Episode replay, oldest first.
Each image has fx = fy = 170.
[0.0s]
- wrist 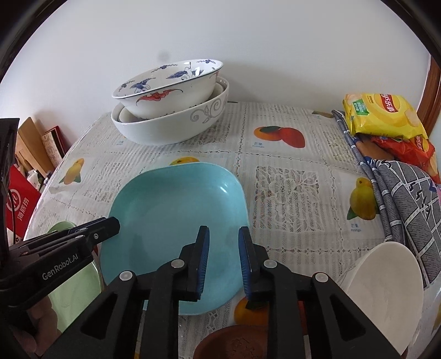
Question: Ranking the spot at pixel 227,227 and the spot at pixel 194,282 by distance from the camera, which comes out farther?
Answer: The spot at pixel 227,227

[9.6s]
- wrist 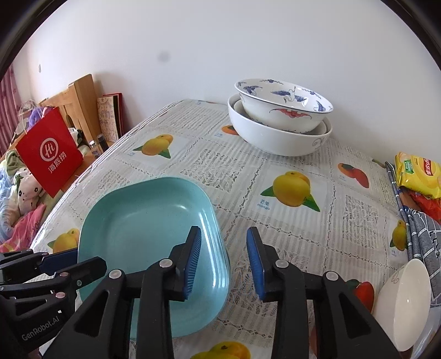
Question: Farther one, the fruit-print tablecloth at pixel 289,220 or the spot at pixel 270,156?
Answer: The spot at pixel 270,156

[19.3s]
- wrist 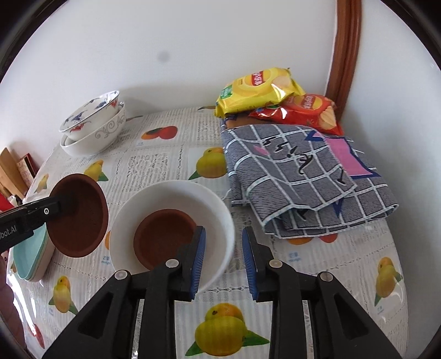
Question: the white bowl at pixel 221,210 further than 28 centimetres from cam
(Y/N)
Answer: N

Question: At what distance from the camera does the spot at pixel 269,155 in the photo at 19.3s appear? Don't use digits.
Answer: Twenty-four centimetres

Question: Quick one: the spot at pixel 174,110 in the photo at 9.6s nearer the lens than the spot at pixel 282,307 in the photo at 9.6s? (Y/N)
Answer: N

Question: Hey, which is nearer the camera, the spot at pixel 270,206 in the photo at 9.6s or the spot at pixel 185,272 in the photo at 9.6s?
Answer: The spot at pixel 185,272 in the photo at 9.6s

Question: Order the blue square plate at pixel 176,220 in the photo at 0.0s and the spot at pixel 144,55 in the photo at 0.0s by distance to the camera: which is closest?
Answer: The blue square plate at pixel 176,220 in the photo at 0.0s

